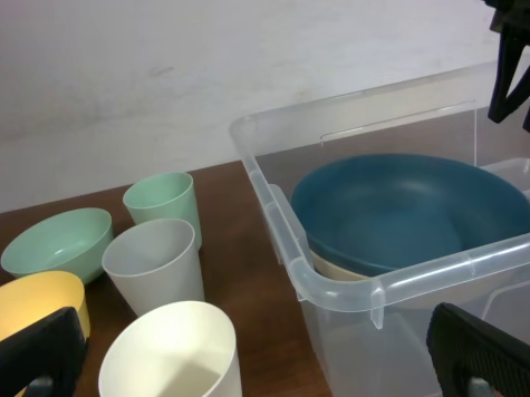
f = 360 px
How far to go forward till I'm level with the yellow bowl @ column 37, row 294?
7.6 inches
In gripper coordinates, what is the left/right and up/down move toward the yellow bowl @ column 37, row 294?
left 8.3 inches / down 6.3 inches
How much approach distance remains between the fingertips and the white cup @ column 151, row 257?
8.0 inches
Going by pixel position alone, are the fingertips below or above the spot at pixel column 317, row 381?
above
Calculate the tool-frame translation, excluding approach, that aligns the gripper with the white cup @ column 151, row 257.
left 3.9 inches / down 4.8 inches
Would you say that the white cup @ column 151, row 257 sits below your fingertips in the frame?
no
